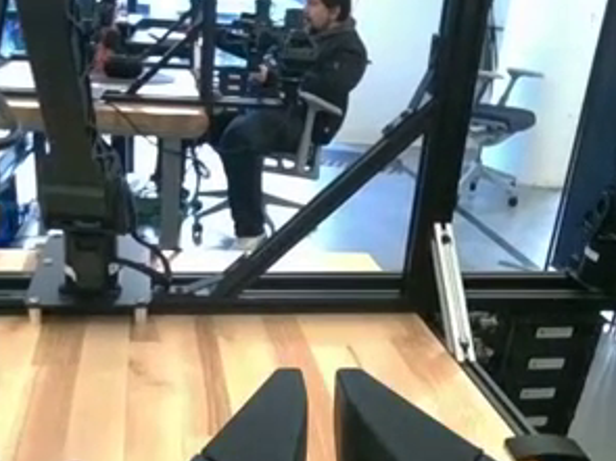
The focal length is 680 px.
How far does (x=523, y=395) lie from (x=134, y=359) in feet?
1.569

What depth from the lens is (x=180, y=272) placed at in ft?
2.481

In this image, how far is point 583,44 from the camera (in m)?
3.496

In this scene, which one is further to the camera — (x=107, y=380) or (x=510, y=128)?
(x=510, y=128)

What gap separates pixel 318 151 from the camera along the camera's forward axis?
125.93 inches

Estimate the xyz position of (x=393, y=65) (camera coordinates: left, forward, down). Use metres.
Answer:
(-0.472, 3.956, -0.924)

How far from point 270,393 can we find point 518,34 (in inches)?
159.88

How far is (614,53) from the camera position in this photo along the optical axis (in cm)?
269.4

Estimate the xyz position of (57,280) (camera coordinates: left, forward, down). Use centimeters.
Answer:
(26.2, 68.6, 5.2)

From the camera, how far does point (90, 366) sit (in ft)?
1.926

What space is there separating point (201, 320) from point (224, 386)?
0.430 ft

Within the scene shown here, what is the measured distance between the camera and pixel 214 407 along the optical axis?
21.39 inches

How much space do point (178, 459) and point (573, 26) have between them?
11.704 ft

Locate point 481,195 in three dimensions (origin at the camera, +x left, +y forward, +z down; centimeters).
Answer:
(-94.0, 381.3, -18.6)

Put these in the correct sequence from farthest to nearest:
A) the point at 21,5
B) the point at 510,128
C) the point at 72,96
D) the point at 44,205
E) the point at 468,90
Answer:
the point at 510,128
the point at 468,90
the point at 44,205
the point at 72,96
the point at 21,5

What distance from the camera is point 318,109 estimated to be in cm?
309.0

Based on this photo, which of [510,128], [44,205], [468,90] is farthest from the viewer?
[510,128]

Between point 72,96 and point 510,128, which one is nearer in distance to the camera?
point 72,96

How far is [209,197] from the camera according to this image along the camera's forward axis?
315.2 cm

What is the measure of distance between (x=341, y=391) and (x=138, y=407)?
18.62 inches

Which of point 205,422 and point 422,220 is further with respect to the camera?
point 422,220

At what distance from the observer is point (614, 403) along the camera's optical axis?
7.195 feet

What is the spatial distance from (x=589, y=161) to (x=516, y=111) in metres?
0.961
